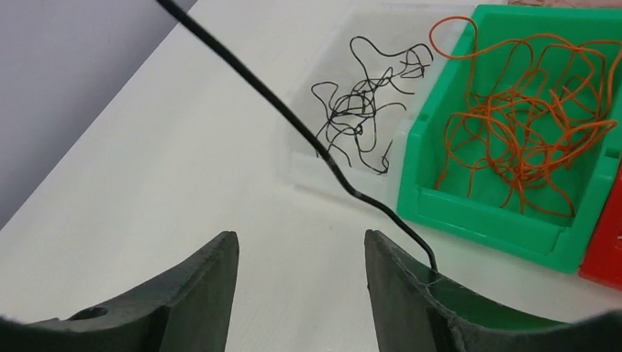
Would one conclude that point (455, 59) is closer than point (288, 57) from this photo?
Yes

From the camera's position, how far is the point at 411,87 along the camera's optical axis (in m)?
0.40

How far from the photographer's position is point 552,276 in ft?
0.89

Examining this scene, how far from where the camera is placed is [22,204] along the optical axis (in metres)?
0.53

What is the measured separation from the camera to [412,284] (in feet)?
0.30

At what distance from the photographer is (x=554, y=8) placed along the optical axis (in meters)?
0.30

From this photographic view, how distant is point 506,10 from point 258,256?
28.8 cm

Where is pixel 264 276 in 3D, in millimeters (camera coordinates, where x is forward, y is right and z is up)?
(345, -41, -89)

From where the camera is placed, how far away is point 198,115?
0.51 meters

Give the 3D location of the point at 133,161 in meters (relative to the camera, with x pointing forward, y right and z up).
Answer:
(0.500, -0.226, 0.018)

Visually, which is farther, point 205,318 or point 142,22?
point 142,22

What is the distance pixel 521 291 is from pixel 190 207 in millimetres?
317

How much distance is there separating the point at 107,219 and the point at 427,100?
0.38 m

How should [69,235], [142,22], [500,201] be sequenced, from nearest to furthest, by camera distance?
[500,201] → [69,235] → [142,22]

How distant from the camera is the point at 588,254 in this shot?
0.23m

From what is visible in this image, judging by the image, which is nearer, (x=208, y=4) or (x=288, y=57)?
(x=288, y=57)

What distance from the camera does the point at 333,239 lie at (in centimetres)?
34.2

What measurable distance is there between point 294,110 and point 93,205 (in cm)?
29.8

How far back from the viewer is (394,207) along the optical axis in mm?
302

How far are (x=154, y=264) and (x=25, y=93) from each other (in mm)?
349

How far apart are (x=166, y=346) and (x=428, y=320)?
0.05m

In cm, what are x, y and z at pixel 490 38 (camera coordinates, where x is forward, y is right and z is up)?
(32.6, 14.5, 11.1)

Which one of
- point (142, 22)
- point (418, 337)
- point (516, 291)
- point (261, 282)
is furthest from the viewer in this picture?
point (142, 22)
